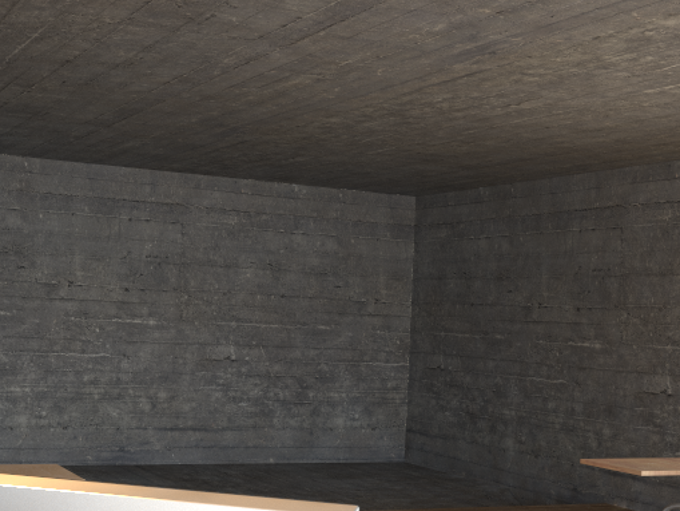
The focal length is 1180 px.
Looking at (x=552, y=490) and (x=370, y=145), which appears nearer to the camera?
(x=370, y=145)

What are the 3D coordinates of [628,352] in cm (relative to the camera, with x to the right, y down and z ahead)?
(213, 71, 876)

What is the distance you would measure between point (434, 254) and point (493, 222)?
3.25ft

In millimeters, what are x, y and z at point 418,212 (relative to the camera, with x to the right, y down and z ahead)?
(773, -429, 11599)

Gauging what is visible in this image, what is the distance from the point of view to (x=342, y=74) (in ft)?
19.7

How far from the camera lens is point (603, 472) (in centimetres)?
893

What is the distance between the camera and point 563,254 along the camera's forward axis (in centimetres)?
953

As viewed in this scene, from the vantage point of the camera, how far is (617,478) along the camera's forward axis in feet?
28.8

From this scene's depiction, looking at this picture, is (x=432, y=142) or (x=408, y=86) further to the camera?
(x=432, y=142)

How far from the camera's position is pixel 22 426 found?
9865 millimetres

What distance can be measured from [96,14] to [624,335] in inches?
205

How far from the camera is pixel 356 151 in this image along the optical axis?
8.75 meters

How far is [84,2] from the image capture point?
479 centimetres

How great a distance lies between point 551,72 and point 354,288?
5.78 metres

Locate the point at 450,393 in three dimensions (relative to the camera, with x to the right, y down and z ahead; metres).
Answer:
(1.02, 1.27, 10.87)

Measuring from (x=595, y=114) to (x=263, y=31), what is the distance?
8.01 feet

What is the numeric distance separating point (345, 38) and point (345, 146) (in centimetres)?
328

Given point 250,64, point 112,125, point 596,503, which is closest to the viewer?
point 250,64

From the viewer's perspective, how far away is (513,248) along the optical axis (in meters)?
10.1

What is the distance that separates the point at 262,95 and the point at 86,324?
4.16 m

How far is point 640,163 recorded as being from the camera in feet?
28.6

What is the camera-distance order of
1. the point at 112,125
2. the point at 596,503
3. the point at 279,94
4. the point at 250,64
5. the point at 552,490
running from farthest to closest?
the point at 552,490, the point at 596,503, the point at 112,125, the point at 279,94, the point at 250,64

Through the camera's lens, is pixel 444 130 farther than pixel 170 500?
Yes
